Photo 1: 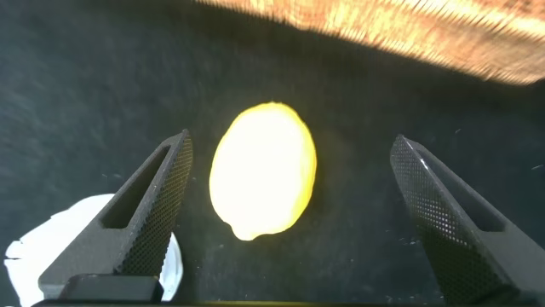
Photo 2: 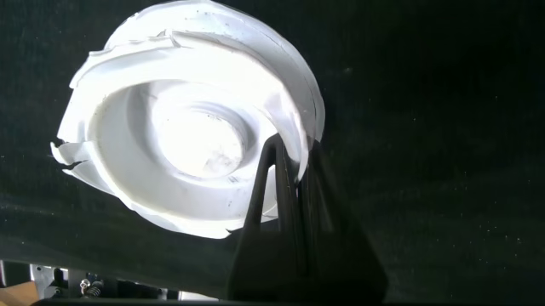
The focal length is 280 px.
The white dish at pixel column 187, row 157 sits 0.139m from the camera.
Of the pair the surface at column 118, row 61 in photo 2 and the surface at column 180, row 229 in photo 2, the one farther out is the surface at column 180, row 229 in photo 2.
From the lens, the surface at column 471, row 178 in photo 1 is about 0.203m away.
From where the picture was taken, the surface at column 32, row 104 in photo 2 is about 0.135m away.
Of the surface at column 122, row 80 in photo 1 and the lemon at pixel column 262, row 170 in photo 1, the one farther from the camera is the surface at column 122, row 80 in photo 1.
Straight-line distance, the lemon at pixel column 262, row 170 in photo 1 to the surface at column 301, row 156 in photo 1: 0.024m.
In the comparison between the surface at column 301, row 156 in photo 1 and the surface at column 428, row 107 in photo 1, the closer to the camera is the surface at column 301, row 156 in photo 1.
